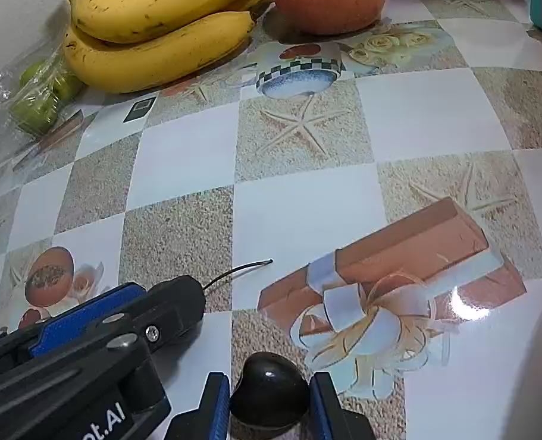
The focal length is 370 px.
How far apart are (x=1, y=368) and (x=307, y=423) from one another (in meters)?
0.116

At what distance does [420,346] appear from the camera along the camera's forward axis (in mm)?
117

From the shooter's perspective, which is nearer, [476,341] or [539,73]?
[476,341]

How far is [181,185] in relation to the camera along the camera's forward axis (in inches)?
7.44

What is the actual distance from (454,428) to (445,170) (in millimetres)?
106

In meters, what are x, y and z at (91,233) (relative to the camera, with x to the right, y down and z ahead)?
(-0.107, 0.005, 0.200)

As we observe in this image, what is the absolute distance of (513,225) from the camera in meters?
0.126

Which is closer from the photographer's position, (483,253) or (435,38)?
(483,253)

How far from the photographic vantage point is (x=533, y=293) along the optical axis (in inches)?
4.38

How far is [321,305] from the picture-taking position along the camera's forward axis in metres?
0.136

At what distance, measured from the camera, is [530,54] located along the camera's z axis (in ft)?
0.555

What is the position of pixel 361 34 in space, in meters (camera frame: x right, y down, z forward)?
(0.059, -0.126, 0.215)

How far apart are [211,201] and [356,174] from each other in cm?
7.0

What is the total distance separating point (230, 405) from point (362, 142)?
0.420ft

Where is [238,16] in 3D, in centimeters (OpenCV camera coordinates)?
(-2.1, -14.1, 22.2)

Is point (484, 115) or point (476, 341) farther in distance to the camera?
point (484, 115)

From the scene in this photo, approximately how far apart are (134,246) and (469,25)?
0.252 m

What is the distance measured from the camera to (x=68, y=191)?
0.231 m

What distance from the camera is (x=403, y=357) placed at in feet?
0.384

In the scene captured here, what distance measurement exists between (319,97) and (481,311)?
0.134 metres

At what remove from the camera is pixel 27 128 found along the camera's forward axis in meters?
0.289

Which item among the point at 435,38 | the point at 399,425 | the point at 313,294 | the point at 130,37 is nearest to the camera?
the point at 399,425

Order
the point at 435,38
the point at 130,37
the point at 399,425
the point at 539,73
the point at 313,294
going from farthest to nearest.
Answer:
the point at 130,37, the point at 435,38, the point at 539,73, the point at 313,294, the point at 399,425
